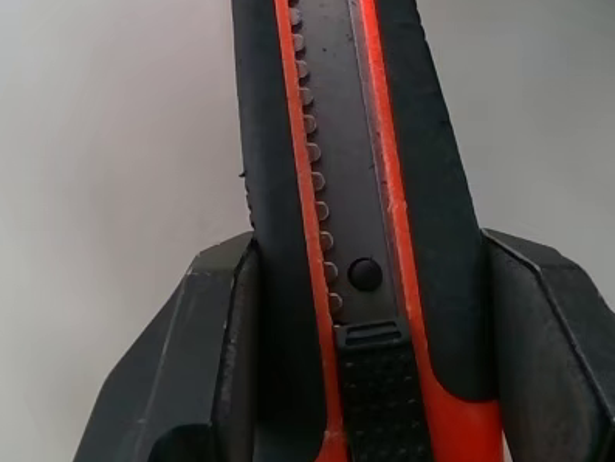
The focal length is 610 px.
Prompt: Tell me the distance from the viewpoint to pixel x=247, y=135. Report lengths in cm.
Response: 9.7 cm

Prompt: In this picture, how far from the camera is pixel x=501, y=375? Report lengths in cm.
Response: 8.3 cm

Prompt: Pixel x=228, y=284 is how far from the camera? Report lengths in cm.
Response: 7.6 cm

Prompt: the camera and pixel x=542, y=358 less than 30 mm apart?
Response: No

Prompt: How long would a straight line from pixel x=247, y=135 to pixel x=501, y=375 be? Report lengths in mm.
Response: 52 mm

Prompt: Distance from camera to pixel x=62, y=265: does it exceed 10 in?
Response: No

